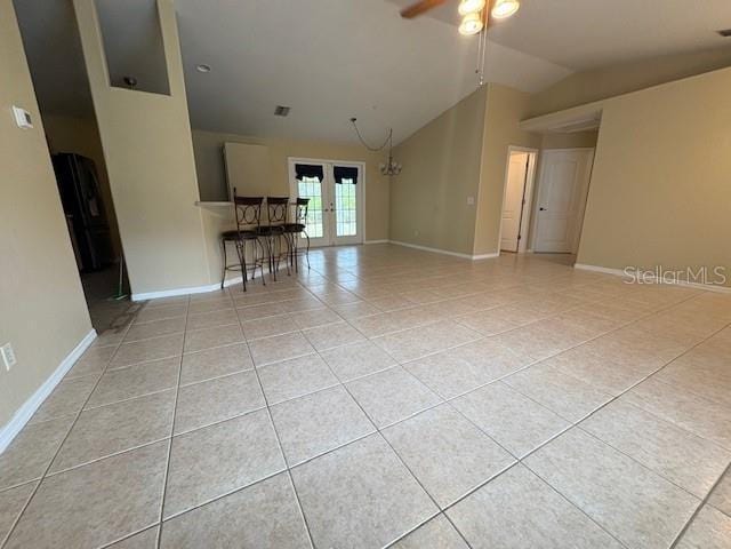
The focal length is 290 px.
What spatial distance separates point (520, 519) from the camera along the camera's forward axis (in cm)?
99

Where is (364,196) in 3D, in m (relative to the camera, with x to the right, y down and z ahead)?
(-0.01, -2.00, 7.37)

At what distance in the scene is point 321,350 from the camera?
7.04ft

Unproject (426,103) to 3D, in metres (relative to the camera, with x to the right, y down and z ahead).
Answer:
(1.15, -3.21, 5.43)

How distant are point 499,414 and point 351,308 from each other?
1776mm

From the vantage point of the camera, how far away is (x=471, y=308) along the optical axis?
9.83ft

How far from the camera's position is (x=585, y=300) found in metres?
3.23

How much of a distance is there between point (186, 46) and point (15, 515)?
179 inches

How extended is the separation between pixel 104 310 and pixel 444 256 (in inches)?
205

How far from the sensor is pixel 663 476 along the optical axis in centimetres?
115

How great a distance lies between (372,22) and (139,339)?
4262 millimetres

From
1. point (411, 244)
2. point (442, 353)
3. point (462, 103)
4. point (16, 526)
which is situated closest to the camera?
point (16, 526)

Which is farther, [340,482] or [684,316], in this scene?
[684,316]

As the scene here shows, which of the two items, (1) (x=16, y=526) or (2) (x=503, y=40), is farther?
(2) (x=503, y=40)

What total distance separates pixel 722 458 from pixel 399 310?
2.11 meters

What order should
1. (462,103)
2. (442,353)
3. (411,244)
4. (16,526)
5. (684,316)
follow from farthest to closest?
(411,244), (462,103), (684,316), (442,353), (16,526)

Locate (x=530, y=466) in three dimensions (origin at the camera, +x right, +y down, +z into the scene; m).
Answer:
(0.68, 0.79, 1.20)

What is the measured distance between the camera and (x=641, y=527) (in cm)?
97

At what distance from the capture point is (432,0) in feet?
9.73

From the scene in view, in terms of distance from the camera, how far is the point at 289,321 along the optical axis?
267 centimetres

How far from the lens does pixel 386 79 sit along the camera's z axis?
465 centimetres

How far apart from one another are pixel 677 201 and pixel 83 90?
8338mm

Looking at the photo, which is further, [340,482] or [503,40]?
[503,40]
